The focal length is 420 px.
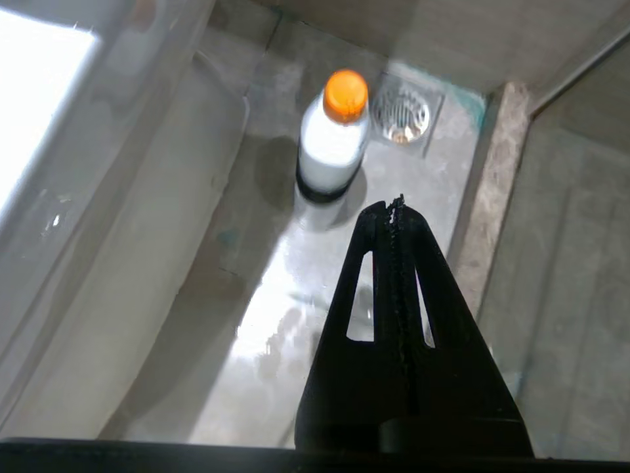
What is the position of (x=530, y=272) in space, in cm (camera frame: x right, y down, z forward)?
(29.1, 4.9, 54.7)

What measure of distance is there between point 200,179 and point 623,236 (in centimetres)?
57.4

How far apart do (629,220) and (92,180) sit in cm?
67.1

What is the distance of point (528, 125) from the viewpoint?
554 millimetres

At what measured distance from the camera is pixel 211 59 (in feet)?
1.963

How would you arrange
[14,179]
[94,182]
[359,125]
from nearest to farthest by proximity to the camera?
[14,179], [94,182], [359,125]

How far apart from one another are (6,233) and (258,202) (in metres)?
0.429

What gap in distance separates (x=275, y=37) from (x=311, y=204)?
31.1cm

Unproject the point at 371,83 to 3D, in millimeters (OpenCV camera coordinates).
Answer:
(82, -222, 606)

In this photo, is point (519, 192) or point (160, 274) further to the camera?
point (519, 192)

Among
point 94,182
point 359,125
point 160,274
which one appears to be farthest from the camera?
point 160,274

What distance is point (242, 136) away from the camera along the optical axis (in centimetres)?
57.8

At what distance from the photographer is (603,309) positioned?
53.8 centimetres

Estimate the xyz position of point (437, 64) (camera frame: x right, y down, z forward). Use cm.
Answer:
(17.4, -24.5, 58.5)

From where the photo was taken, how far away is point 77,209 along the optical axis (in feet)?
0.550

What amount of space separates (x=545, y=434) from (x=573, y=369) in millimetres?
91

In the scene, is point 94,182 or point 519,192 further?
point 519,192

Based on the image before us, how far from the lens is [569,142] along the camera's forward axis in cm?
59.2

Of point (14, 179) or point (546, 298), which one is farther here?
point (546, 298)

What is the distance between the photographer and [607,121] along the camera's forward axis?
551 millimetres

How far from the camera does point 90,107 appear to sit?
149 millimetres

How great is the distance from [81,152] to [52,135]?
1.7 cm

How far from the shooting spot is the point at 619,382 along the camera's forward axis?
1.696 feet
